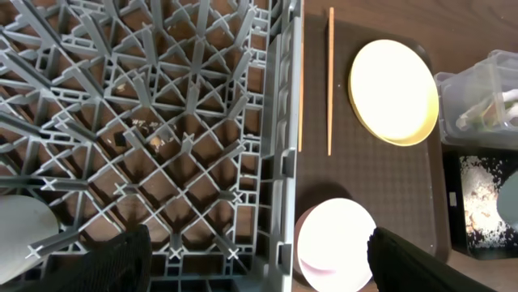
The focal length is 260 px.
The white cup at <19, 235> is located 23.5 cm from the end effector's fingertips.
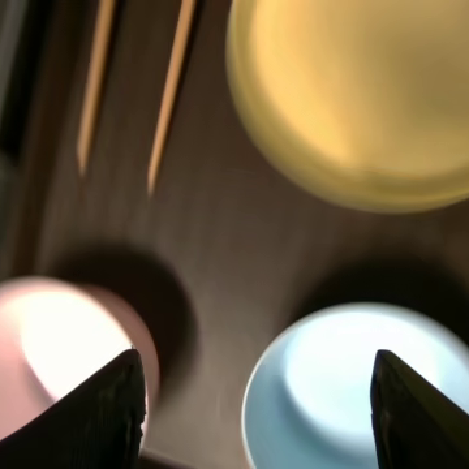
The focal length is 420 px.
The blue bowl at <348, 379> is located 17.0 cm from the end effector's fingertips.
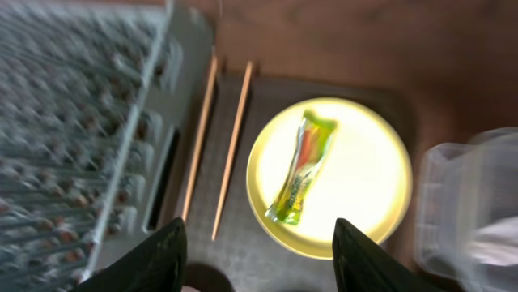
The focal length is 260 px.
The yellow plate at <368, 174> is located 25.0 cm from the end effector's fingertips.
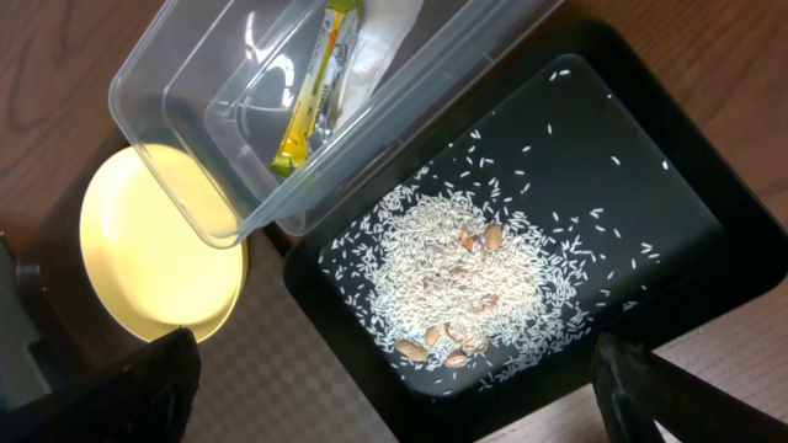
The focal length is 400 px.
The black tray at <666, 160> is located 24.5 cm from the end effector's fingertips.
